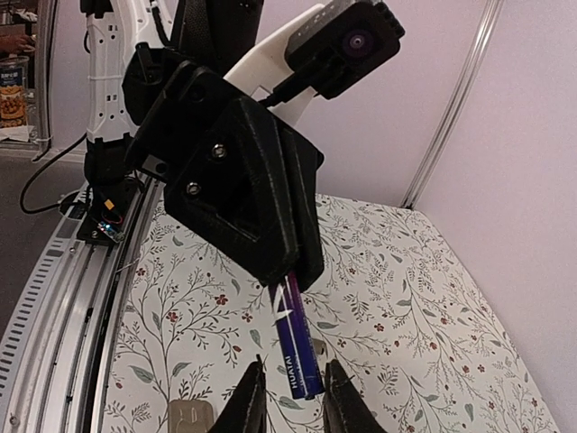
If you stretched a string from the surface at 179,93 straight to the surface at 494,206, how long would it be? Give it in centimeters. 71.0 centimeters.
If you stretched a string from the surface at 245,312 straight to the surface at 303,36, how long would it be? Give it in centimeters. 37.1 centimeters.
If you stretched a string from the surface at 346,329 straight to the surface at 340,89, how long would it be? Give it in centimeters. 38.1 centimeters.
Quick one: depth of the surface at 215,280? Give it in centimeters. 44.8 centimeters.
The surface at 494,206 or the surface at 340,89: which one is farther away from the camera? The surface at 494,206.
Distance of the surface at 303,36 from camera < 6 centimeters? Nope.
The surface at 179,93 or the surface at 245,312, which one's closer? The surface at 179,93.
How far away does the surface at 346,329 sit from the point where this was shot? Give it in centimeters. 43.6 centimeters.
